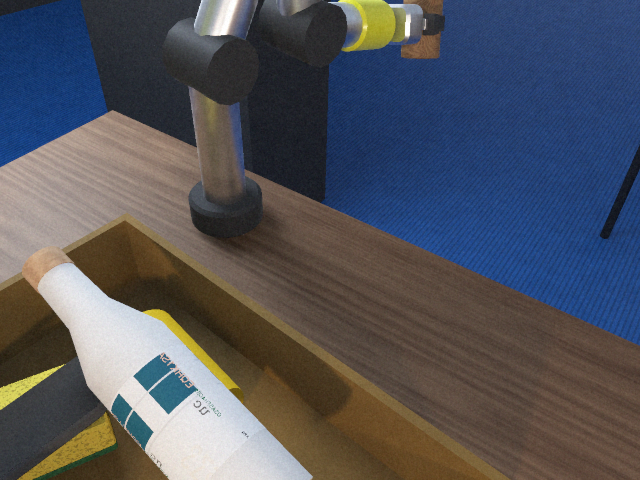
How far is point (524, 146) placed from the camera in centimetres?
236.7

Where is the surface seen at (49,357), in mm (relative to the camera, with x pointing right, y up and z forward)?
(-234, -102, 514)

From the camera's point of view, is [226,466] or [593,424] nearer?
[226,466]

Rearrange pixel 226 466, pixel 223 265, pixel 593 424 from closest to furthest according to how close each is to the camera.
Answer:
pixel 226 466
pixel 593 424
pixel 223 265

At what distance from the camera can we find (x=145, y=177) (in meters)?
0.718

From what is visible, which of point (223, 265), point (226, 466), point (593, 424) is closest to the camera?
point (226, 466)

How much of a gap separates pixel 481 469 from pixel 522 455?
107 millimetres

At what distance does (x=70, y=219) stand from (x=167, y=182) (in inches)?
4.62

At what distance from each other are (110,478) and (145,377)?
0.136 meters

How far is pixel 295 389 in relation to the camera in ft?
1.586

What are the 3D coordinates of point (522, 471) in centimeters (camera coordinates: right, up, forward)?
(15.2, -17.4, 44.7)

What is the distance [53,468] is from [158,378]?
150 millimetres

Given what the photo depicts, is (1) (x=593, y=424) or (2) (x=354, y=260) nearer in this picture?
(1) (x=593, y=424)

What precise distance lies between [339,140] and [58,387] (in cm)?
203.9

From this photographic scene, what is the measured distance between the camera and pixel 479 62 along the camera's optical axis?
2933 mm

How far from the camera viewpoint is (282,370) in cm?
48.2

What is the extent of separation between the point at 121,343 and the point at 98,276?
0.210m

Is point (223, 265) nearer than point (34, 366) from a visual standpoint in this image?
No

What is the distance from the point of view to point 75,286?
38.9 cm

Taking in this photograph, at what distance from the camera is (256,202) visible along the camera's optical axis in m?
0.633

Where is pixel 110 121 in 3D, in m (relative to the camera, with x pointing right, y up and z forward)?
(-0.287, 0.162, 0.814)

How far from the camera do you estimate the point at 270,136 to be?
5.404 feet

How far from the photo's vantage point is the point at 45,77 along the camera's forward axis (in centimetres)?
273.0
